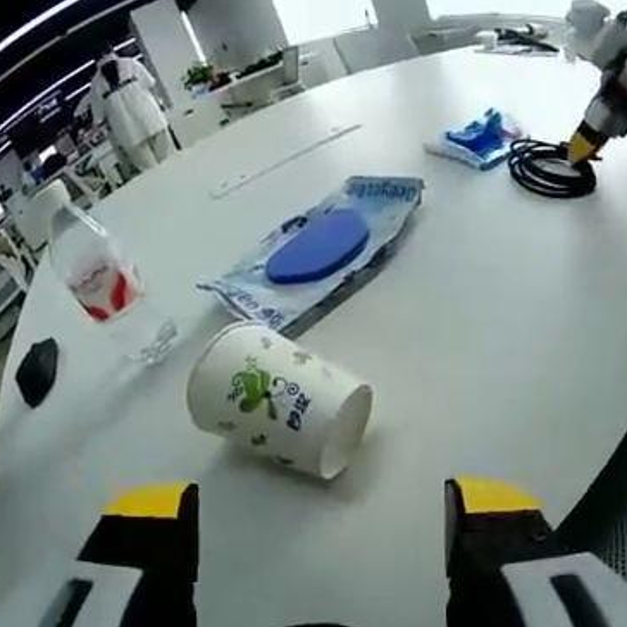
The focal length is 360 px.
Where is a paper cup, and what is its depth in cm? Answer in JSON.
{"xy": [260, 391], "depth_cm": 17.0}
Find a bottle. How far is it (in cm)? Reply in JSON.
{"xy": [102, 283], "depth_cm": 23.2}
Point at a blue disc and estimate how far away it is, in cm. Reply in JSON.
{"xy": [336, 236], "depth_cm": 32.3}
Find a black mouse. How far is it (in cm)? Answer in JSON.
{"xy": [33, 378], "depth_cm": 31.7}
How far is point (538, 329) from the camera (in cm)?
20.8
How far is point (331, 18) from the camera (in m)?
2.85
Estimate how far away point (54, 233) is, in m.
0.20
